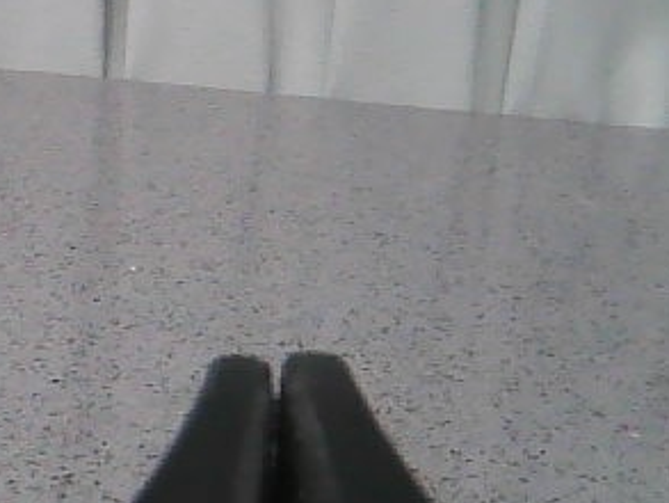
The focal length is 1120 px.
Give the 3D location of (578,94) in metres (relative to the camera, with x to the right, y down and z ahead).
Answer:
(0.164, -0.106, 0.774)

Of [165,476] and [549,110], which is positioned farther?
[549,110]

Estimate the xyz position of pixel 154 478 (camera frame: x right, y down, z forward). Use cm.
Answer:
(-1.5, 1.8, 9.2)

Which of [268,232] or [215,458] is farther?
[268,232]

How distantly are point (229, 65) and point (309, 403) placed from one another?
0.676 metres

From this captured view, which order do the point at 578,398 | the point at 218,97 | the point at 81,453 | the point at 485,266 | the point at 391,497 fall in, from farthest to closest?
the point at 218,97 → the point at 485,266 → the point at 578,398 → the point at 81,453 → the point at 391,497

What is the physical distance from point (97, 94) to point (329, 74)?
0.523 feet

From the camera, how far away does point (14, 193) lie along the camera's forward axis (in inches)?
21.58

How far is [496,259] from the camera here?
0.535 m

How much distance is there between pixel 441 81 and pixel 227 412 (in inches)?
26.94

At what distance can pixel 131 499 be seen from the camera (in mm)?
334

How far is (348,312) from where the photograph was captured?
0.465m

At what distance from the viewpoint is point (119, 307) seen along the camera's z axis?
1.460 ft

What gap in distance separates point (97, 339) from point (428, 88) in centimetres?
40.9

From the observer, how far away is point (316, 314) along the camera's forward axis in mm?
459

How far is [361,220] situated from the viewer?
1.844 ft

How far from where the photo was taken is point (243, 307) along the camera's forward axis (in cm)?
45.8

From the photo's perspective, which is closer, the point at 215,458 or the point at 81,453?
the point at 215,458

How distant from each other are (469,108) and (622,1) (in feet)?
0.396

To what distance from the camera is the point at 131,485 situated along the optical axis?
34.0cm

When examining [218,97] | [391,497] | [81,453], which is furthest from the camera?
[218,97]

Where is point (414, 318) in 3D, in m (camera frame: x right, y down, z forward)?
(0.032, 0.027, 0.468)

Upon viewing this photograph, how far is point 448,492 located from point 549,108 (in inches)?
18.14
